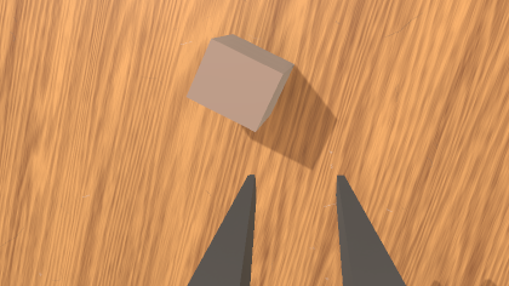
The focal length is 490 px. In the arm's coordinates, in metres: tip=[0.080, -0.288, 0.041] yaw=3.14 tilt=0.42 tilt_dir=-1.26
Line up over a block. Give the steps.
Block: at (239, 80)
Going straight down, the gripper lands at: (323, 110)
Gap right in the picture ~ -0.040 m
Gap up in the picture ~ 0.023 m
Picture right, in the arm's axes = (cos(yaw), sin(yaw)) = (cos(3.14), sin(3.14)) = (-1.000, 0.002)
Picture up, in the arm's axes = (-sin(yaw), cos(yaw)) = (-0.002, -1.000)
Move = gap right * picture right + gap up * picture up = -0.040 * (-1.000, 0.002) + 0.023 * (-0.002, -1.000) = (0.040, -0.023) m
New position = tip + move = (0.080, -0.288) + (0.040, -0.023) = (0.120, -0.311) m
Distance to move = sqrt(0.040**2 + (-0.023)**2) = 0.046 m
Lined up already (within 0.02 m)? 0.046 >= 0.02, so no
